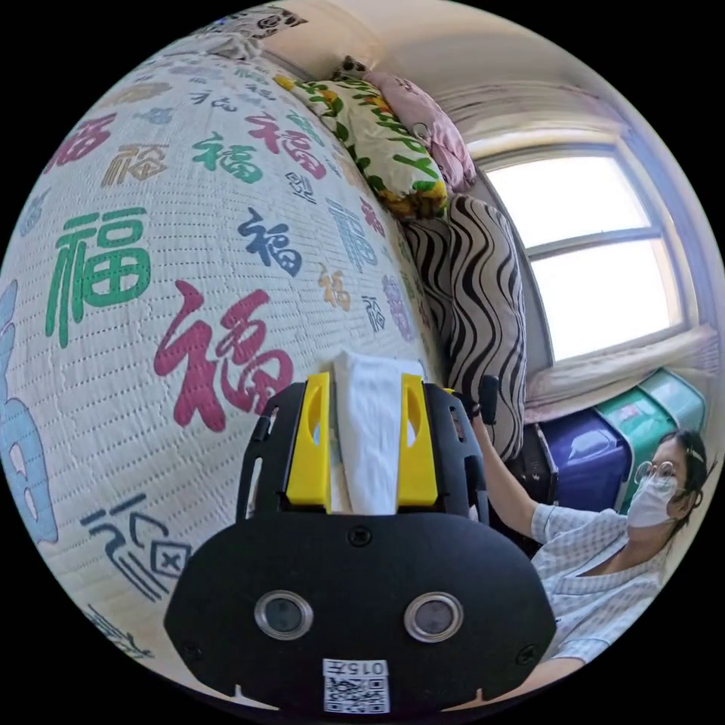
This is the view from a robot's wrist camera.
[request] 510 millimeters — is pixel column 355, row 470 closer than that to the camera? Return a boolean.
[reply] True
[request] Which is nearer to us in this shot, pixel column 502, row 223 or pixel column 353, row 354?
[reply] Pixel column 353, row 354
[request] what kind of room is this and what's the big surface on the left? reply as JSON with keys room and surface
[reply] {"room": "bedroom", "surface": "bed with a white quilted cover printed with colorful Chinese characters"}
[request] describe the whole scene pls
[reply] A black gripper with yellow jaws is holding a piece of white fabric over a bed whose white quilted cover has colorful Chinese characters on it. Pillows are lined up along the far side of the bed, near a bright window. A person in a face mask, glasses and a light checked top is at the lower right, in front of some blue and green bins.
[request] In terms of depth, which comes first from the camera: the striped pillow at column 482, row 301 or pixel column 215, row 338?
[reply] Pixel column 215, row 338
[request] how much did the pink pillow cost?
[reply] The photo doesn't show what the pink pillow cost, so I can't tell.
